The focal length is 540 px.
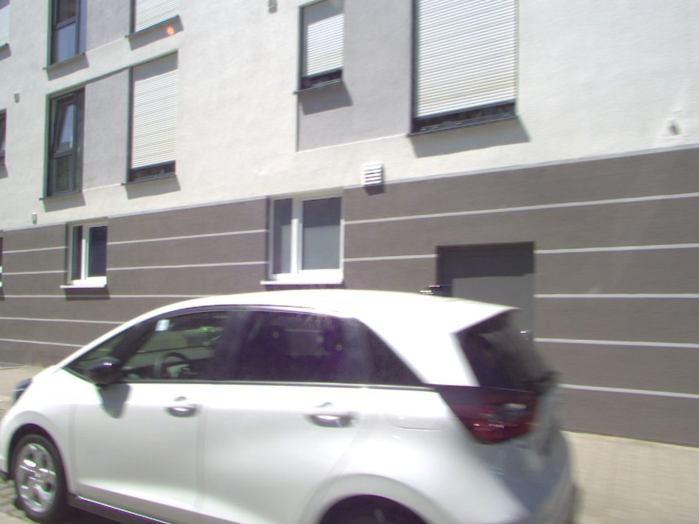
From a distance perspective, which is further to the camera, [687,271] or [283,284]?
[283,284]

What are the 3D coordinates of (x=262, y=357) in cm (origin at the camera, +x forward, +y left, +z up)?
(302, 50, -52)

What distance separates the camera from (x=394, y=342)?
2467 millimetres

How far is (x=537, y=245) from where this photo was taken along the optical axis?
22.0 feet

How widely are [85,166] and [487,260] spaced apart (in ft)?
27.5

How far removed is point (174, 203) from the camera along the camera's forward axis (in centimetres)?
954

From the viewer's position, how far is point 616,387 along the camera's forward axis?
20.1 feet

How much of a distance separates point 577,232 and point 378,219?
98.4 inches

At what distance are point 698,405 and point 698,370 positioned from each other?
340 millimetres

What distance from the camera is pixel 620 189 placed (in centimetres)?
628

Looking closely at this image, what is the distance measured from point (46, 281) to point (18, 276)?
116 cm

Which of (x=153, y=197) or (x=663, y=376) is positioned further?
(x=153, y=197)

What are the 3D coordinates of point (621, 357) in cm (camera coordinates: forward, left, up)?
(612, -296, -102)

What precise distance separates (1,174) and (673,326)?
45.1 feet

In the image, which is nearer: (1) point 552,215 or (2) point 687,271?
(2) point 687,271

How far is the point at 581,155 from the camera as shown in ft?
21.4

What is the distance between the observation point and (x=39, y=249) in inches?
451

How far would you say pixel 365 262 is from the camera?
25.1 feet

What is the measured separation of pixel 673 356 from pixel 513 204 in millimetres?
2314

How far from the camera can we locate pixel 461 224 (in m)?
7.08

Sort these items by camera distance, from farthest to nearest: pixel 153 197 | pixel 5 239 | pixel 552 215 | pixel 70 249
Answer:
pixel 5 239
pixel 70 249
pixel 153 197
pixel 552 215

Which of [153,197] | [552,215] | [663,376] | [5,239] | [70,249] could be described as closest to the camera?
[663,376]

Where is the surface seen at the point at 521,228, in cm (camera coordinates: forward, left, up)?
(674, -206, 38)
